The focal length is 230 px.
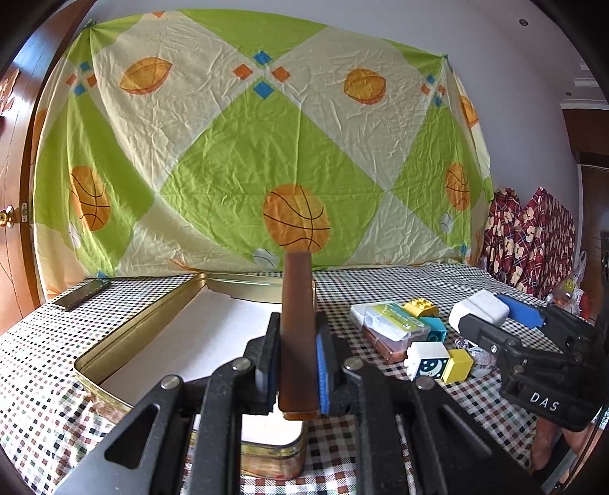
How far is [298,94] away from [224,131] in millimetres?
192

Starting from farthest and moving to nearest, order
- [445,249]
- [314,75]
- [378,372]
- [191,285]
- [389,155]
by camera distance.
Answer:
1. [445,249]
2. [389,155]
3. [314,75]
4. [191,285]
5. [378,372]

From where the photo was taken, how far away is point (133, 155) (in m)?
0.384

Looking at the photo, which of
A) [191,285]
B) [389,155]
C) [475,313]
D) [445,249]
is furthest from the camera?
[445,249]

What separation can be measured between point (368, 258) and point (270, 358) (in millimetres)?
535

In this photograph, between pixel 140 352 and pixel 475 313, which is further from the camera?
pixel 140 352

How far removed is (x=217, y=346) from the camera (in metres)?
0.248

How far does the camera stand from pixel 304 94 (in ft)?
1.443

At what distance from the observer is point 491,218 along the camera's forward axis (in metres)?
0.670

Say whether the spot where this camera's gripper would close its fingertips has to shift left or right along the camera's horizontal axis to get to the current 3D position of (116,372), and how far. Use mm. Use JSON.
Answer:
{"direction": "left", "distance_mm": 183}

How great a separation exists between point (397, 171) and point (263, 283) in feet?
1.481

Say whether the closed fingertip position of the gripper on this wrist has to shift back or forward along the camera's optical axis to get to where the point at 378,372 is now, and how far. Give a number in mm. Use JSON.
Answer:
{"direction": "back", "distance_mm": 59}

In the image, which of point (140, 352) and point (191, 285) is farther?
point (191, 285)

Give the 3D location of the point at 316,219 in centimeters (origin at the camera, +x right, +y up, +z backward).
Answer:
(4.1, 9.1, -51.6)

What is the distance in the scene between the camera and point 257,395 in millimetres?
69

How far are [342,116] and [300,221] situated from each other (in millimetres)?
280

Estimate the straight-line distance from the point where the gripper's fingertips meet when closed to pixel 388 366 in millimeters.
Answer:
161

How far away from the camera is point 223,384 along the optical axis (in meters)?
0.067

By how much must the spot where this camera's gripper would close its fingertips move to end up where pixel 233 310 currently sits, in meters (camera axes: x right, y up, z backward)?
(-0.097, -0.041, -0.209)

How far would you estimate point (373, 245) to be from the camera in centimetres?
57.1

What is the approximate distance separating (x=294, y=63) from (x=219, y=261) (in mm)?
517

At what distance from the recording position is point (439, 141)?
55.0 cm

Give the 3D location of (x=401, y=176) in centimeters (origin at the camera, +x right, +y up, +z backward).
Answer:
(27.4, 22.1, -54.5)

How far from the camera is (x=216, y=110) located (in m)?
0.402

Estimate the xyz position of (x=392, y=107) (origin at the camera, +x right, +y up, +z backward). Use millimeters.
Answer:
(260, 417, -497)

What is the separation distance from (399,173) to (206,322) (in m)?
0.561
